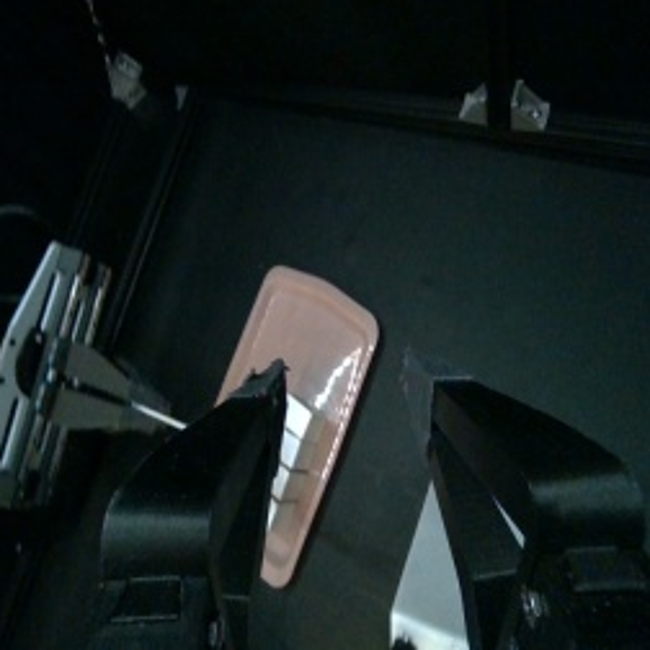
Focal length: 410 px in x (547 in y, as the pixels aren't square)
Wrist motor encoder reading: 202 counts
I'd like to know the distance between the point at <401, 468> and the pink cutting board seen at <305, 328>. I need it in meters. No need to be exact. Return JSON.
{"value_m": 0.15}
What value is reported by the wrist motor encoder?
202 counts
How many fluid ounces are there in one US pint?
There are 16 US fluid ounces in one US pint.
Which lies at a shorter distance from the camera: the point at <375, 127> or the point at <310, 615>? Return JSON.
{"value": "point at <310, 615>"}
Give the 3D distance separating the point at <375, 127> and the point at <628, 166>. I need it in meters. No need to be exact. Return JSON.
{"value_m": 0.25}
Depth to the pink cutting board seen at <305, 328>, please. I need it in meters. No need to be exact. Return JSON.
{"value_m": 0.45}
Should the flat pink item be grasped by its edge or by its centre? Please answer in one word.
Edge
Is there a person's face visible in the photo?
No, there is no person's face visible in the photo.
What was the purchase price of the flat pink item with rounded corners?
The purchase price cannot be determined from the photo.
